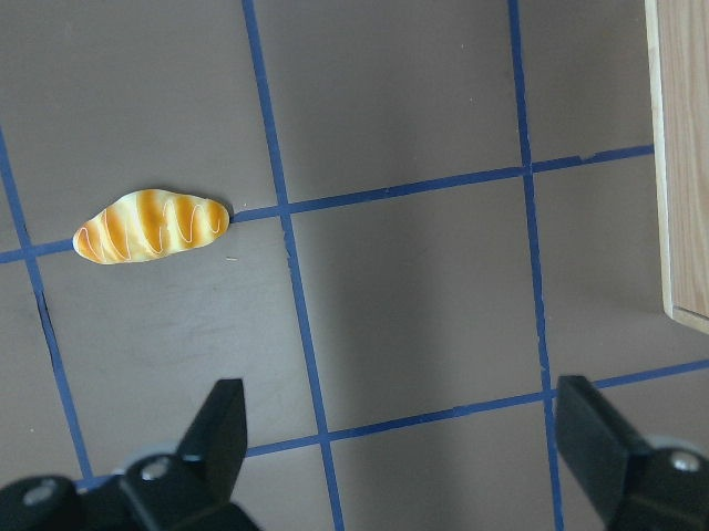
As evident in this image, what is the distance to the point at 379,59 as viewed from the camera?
473 millimetres

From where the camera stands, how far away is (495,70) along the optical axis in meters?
0.482

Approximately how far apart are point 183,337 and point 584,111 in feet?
1.460

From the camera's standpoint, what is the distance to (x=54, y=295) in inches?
19.25

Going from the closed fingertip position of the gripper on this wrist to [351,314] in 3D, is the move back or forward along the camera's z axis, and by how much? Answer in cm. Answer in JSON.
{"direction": "forward", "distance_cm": 35.6}

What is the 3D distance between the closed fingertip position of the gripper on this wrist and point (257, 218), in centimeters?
35.9

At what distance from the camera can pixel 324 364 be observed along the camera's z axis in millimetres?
523

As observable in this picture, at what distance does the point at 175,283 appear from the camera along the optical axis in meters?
0.496

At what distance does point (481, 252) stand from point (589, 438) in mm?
400

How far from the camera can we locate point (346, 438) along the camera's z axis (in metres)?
0.539

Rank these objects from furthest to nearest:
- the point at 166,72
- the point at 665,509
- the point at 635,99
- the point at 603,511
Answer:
the point at 635,99, the point at 166,72, the point at 603,511, the point at 665,509

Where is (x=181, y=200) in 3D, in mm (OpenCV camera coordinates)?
(-168, -58, 477)

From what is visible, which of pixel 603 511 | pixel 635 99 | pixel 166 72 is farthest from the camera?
pixel 635 99

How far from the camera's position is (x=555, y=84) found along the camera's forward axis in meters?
0.489

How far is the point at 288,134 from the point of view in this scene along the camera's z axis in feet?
1.571

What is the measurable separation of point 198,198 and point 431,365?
0.924 ft

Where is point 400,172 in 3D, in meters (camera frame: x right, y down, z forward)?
(0.035, -0.087, 0.493)

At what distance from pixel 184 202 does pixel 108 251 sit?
0.272 feet

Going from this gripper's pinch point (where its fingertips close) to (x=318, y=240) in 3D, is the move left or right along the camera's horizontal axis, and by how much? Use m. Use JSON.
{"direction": "left", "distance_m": 0.055}

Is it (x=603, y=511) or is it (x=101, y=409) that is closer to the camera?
(x=603, y=511)

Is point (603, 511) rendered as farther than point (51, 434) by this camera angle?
No

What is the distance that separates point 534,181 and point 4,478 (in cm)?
60.6

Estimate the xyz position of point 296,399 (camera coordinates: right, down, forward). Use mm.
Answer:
(-68, 139, 527)

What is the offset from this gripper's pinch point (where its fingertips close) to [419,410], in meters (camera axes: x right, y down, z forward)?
(0.047, 0.115, 0.381)

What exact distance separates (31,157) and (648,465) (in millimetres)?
526

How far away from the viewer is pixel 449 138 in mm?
491
